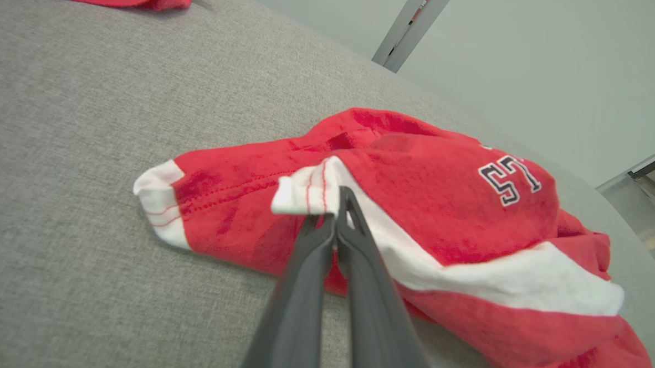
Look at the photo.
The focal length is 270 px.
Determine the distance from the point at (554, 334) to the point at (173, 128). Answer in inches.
8.7 inches.
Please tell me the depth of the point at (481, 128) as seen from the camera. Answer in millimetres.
382 millimetres.
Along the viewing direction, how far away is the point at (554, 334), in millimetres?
121 millimetres.
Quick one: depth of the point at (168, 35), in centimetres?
19.6 centimetres.
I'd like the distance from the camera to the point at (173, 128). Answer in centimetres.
15.1 centimetres.
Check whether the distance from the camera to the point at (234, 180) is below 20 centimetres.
Yes.
